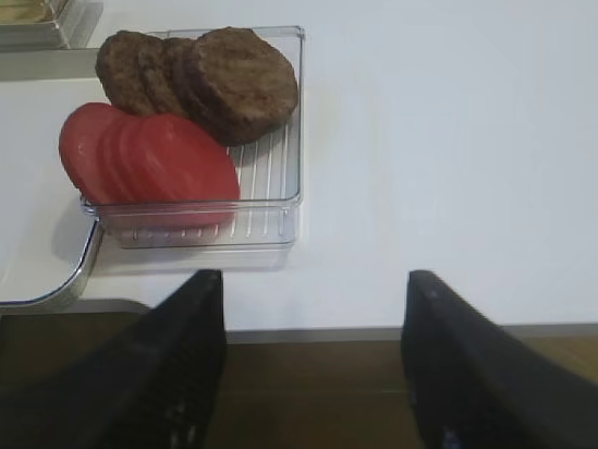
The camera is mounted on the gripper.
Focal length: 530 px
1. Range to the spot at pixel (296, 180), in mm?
390 millimetres
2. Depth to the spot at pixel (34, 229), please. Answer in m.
0.374 metres
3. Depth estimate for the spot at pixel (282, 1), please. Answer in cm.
54.8 centimetres
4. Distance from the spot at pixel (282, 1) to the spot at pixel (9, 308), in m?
0.393 metres
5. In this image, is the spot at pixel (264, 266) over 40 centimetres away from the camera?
no
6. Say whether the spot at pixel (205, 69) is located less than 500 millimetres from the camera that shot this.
yes
